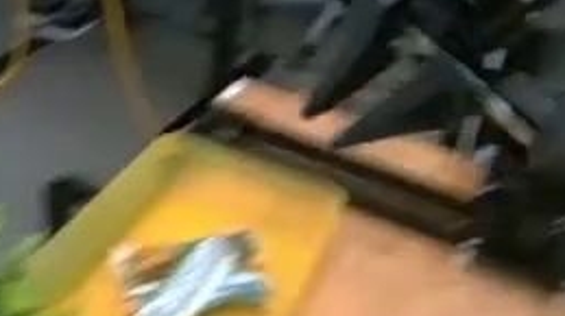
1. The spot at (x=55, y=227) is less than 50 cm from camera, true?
no
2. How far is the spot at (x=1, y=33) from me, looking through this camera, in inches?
about 105.3 in
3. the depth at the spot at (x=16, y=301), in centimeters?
about 39.8 cm
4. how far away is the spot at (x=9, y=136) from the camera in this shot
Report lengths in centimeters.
about 217.9 cm
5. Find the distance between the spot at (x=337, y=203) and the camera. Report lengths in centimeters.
about 66.2 cm
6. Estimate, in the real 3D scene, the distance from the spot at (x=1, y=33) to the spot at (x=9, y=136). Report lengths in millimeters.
about 656 mm
